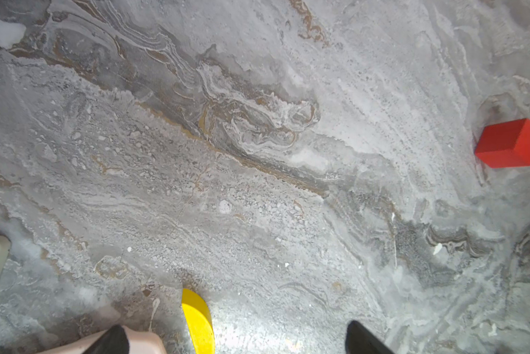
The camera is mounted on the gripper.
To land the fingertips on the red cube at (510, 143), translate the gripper 242 mm to the right, 38 mm up and 142 mm forward.
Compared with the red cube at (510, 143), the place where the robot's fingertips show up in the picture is lower.
